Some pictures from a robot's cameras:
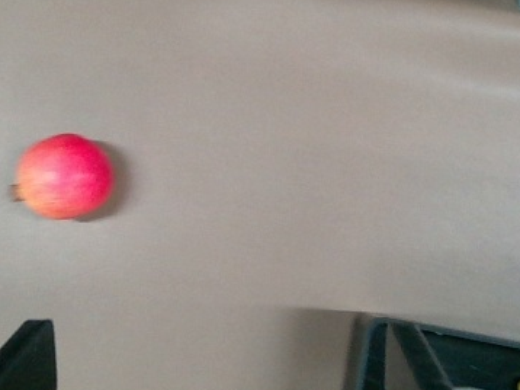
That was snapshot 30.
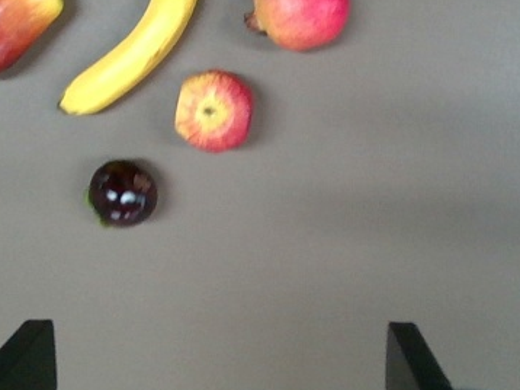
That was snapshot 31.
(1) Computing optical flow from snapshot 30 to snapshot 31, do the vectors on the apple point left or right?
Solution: right
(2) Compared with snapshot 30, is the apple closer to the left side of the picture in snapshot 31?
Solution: no
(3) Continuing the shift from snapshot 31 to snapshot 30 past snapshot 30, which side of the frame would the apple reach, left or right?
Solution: left
